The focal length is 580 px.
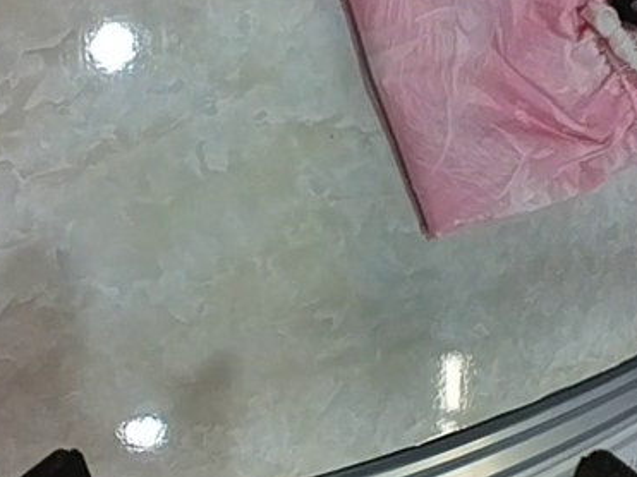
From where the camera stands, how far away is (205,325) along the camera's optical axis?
1.003 ft

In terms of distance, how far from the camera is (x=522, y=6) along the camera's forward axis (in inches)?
12.96

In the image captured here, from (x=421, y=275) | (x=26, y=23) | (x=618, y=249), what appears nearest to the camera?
(x=26, y=23)

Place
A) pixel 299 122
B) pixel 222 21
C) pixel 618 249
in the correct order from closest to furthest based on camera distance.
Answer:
pixel 222 21, pixel 299 122, pixel 618 249

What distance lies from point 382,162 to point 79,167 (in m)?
0.167

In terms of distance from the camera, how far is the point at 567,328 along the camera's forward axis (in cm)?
41.9

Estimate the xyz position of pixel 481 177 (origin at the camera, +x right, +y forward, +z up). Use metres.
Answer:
(0.097, 0.337, 0.036)

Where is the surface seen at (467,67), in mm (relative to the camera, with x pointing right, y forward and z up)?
(87, 322, 99)

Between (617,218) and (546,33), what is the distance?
0.572ft

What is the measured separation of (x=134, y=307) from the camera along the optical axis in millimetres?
289

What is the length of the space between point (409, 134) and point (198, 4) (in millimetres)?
136

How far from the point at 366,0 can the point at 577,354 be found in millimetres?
315

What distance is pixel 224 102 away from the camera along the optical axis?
29.3cm

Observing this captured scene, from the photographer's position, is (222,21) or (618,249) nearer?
(222,21)

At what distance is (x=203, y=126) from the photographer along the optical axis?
0.953ft

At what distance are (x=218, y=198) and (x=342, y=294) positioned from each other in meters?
0.092

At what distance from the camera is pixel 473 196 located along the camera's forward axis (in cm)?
33.9

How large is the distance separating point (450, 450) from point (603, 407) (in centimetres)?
16.7

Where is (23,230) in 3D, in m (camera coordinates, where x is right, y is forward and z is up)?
(-0.145, 0.262, 0.002)

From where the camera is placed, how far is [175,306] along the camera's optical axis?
0.978 ft

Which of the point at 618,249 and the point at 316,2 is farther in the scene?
the point at 618,249

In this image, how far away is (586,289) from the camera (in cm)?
42.2
